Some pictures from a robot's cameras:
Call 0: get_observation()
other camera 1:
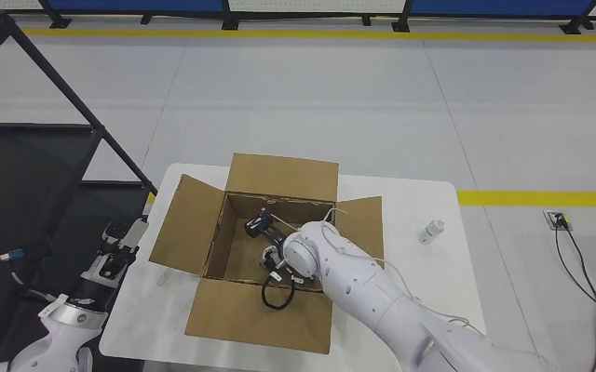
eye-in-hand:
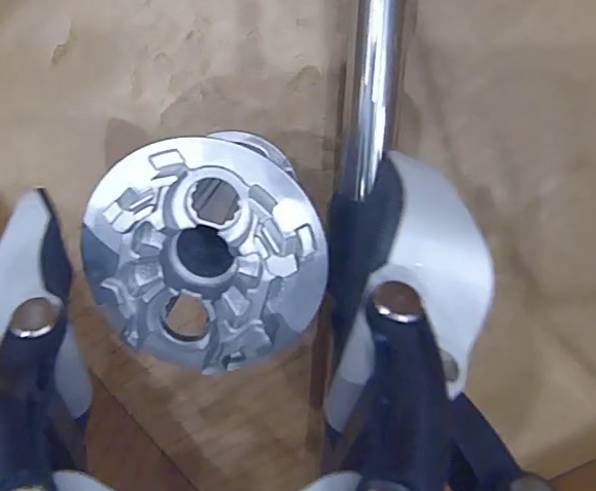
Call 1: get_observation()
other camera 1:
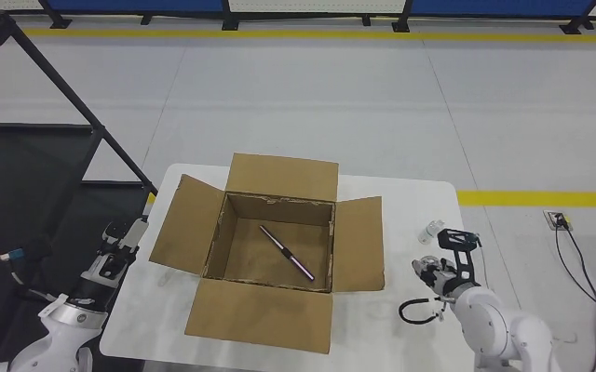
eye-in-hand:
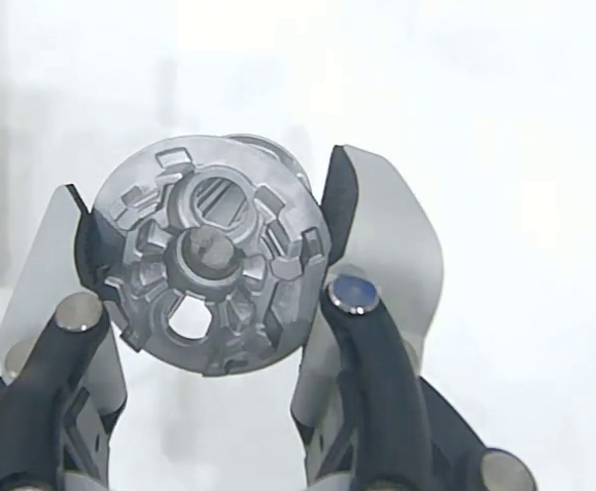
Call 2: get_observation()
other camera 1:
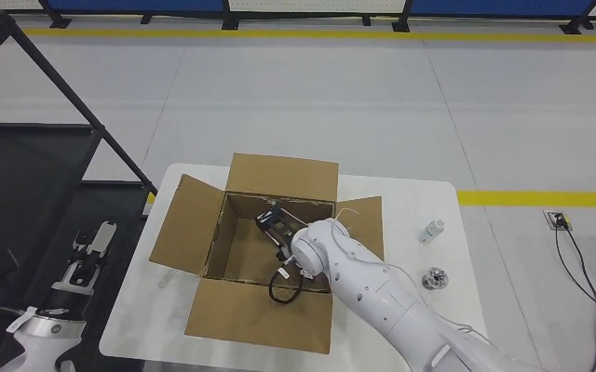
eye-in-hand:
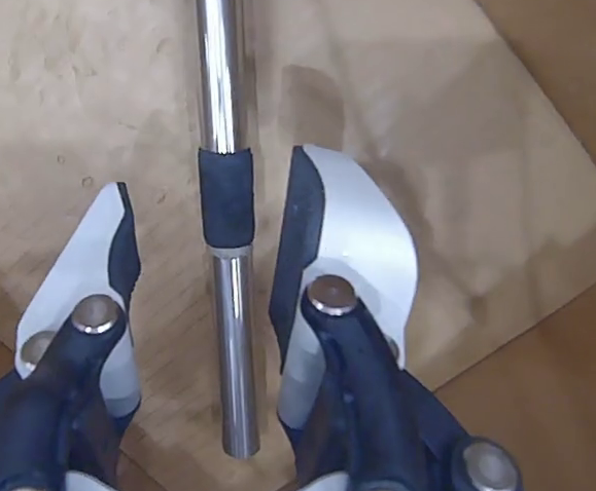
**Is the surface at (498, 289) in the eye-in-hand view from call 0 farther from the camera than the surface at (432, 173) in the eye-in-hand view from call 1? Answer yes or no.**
no

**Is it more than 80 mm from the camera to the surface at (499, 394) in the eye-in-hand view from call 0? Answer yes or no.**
yes

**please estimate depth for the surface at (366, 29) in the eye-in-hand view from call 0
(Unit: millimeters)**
129 mm

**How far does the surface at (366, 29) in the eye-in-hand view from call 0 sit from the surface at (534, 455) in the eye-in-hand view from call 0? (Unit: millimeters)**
164 mm

